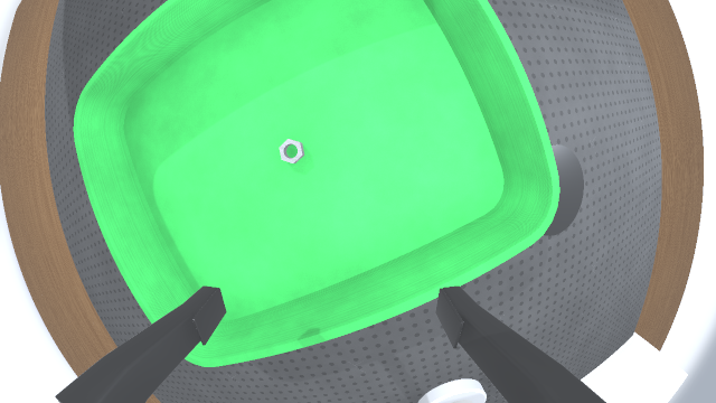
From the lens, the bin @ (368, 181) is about 19.0 centimetres away.
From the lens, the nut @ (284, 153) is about 17.8 centimetres away.
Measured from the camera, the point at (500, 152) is 18.2 centimetres away.
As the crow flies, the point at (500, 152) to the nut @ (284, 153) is 16.8 centimetres.
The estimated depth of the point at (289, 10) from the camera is 16.3 centimetres.
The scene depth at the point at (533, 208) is 15.0 centimetres.
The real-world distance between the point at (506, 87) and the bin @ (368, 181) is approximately 11.9 centimetres.
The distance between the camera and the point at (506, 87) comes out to 13.5 centimetres.
